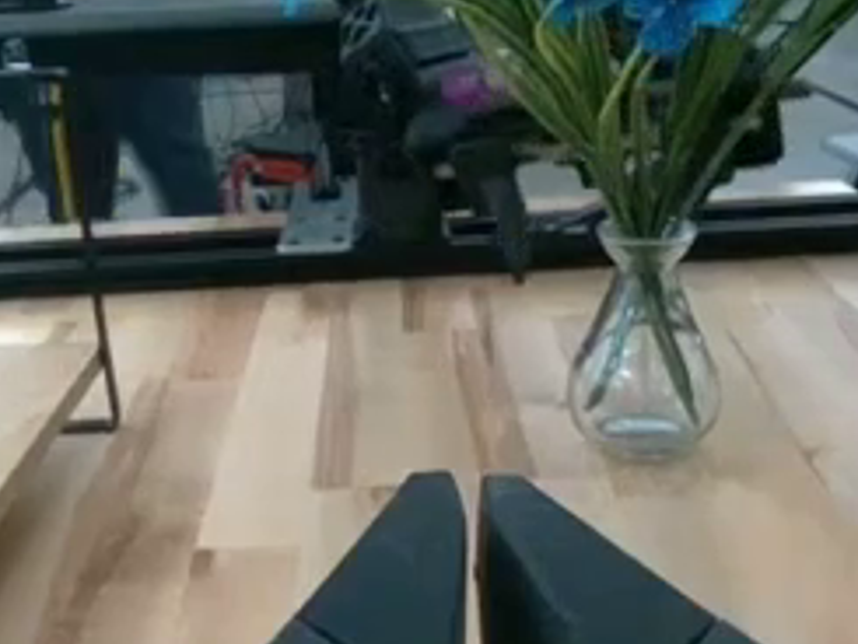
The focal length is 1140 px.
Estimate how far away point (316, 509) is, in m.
0.55
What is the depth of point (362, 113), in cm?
74.9
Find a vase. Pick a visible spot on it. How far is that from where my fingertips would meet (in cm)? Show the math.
Where the fingertips would meet: at (473, 525), depth ≈ 11.0 cm
Vase: at (642, 379), depth ≈ 55.4 cm
Forward = object depth - fingertip depth = 55.4 - 11.0 = 44.4 cm
Right of the fingertips ≈ 12.4 cm
Down from the fingertips ≈ 0.7 cm
Straight-line distance = √(forward² + right² + down²) = √(44.4² + 12.4² + 0.7²) = 46.1 cm
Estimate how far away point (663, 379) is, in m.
0.55
